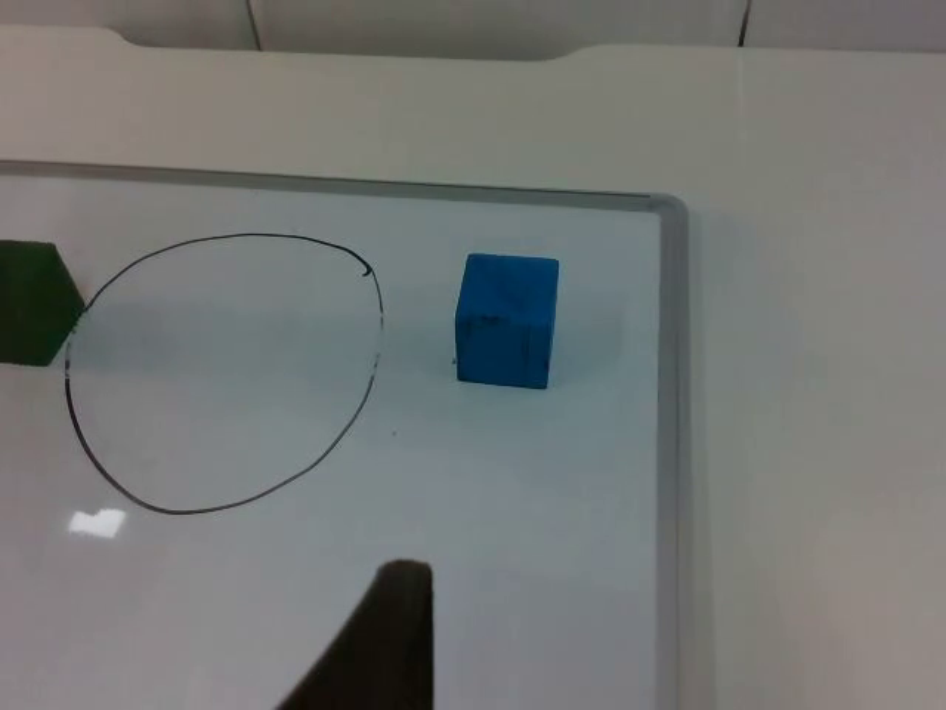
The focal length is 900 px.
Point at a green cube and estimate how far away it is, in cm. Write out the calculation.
Location: (33, 302)
Opposite edges: (42, 243), (42, 366)
Size in pixels = 366 - 243 = 123 px
Real size ≈ 6.7 cm
Depth = focal length · real size / size in pixels = 900 · 6.7 / 123 = 49.0 cm
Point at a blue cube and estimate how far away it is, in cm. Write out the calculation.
Location: (510, 318)
Opposite edges: (499, 384), (510, 256)
Size in pixels = √((510 - 499)² + (384 - 256)²) = 128 px
Real size ≈ 6.7 cm
Depth = focal length · real size / size in pixels = 900 · 6.7 / 128 = 47.1 cm
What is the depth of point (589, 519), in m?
0.42
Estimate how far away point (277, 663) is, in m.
0.38
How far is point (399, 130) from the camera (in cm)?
64.7
